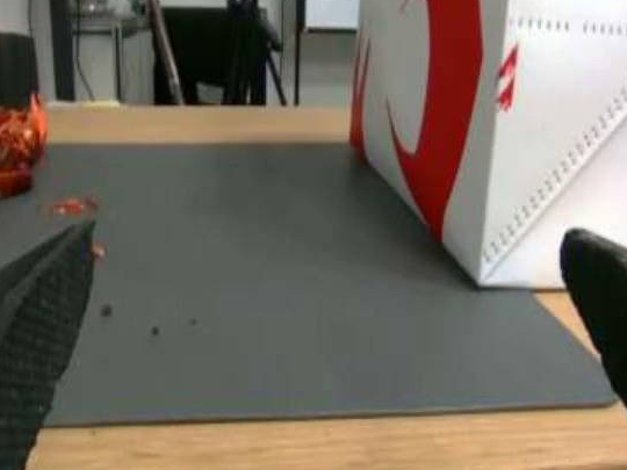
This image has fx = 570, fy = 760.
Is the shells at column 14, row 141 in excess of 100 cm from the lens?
No.

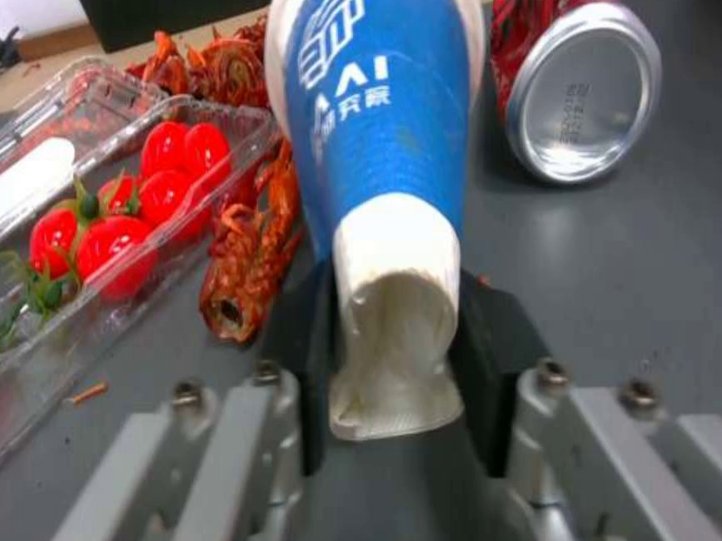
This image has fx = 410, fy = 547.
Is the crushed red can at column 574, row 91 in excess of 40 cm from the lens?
No.

